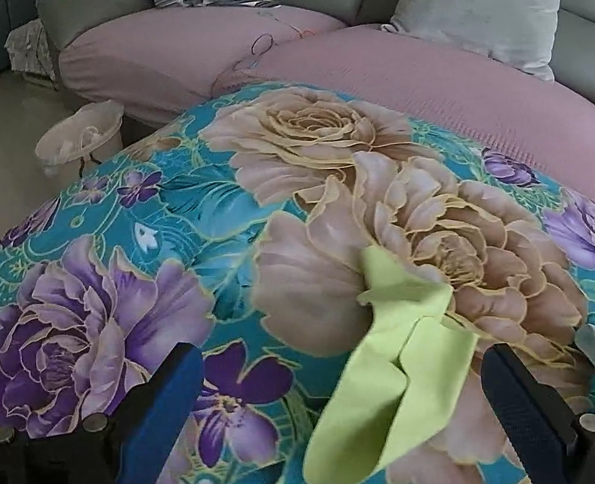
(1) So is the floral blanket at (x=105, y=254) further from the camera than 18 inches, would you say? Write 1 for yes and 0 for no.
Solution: 0
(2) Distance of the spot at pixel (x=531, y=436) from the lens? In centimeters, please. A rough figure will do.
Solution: approx. 7 centimeters
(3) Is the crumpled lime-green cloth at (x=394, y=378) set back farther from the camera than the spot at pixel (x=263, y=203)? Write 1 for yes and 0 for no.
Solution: 0
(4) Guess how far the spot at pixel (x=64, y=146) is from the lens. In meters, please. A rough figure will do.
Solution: approx. 0.73 meters
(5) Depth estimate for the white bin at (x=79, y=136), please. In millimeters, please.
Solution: approx. 761 millimeters
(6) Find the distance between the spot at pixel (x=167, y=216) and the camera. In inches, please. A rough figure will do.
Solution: approx. 11 inches
